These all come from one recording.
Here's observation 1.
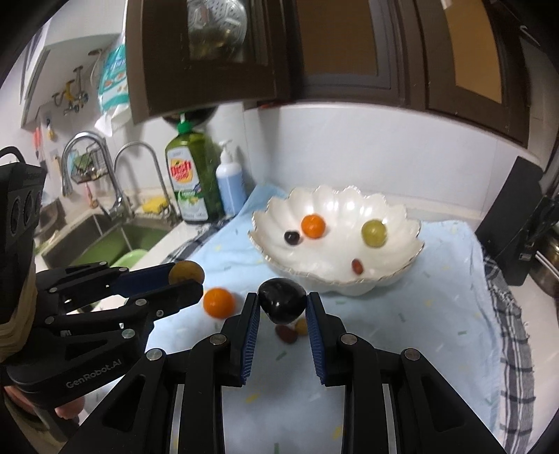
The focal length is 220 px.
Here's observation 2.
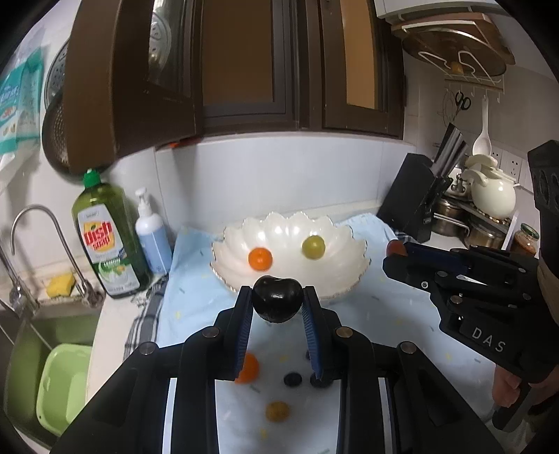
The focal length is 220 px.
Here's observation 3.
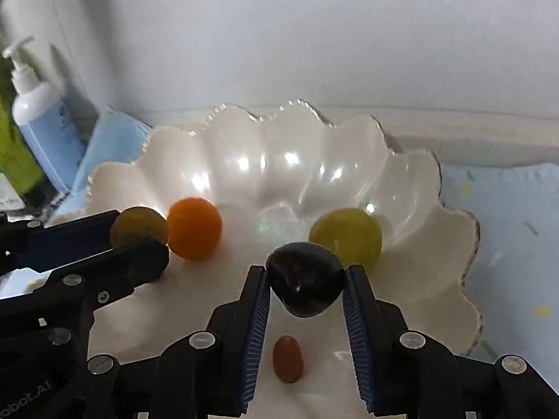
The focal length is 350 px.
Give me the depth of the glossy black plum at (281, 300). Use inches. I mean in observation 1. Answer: Around 4.3 inches.
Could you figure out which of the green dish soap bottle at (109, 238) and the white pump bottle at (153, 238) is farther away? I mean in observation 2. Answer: The white pump bottle is further.
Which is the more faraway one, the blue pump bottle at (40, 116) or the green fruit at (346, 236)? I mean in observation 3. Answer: I think the blue pump bottle.
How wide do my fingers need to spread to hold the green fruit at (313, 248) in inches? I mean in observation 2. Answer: 1.9 inches wide.
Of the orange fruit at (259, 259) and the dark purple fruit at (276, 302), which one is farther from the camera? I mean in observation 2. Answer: I think the orange fruit.
